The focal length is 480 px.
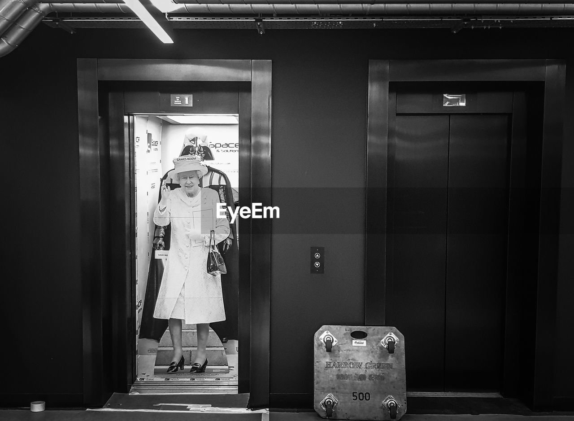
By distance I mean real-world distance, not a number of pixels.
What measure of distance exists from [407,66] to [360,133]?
55 centimetres

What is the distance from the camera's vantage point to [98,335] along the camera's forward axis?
11.3 feet

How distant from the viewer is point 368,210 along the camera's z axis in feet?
11.0

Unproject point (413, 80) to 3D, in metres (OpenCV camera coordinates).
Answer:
(0.87, -0.90, 3.29)

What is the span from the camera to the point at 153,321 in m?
3.67

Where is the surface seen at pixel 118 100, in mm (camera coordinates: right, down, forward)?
(-1235, -804, 3508)

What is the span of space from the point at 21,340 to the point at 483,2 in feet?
12.3

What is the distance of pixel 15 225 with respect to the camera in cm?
344

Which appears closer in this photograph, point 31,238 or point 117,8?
point 117,8

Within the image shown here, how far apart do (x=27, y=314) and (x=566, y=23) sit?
13.9ft

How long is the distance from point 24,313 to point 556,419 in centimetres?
383

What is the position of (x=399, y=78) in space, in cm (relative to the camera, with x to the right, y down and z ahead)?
(77, -91, 329)

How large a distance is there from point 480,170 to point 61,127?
3.07m

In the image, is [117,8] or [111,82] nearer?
[117,8]

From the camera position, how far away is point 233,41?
10.9 ft

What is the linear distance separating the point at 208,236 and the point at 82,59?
4.98 feet

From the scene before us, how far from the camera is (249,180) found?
3.52 metres

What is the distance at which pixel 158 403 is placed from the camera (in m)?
3.53

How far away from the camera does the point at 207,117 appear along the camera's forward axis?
11.6 feet

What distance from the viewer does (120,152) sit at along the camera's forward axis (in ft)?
11.6
